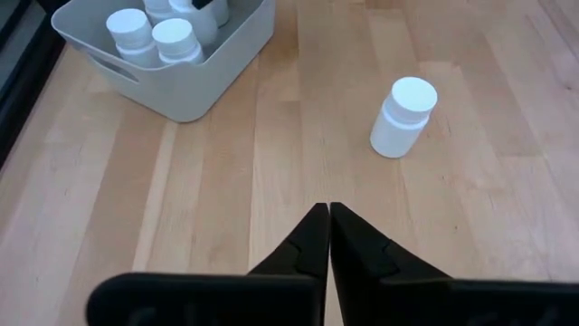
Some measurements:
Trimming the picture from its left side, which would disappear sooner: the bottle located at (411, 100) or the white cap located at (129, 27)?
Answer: The white cap.
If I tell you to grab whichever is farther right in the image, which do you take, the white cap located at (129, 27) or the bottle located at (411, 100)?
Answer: The bottle.
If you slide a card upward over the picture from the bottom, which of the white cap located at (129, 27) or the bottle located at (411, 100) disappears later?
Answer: The white cap.
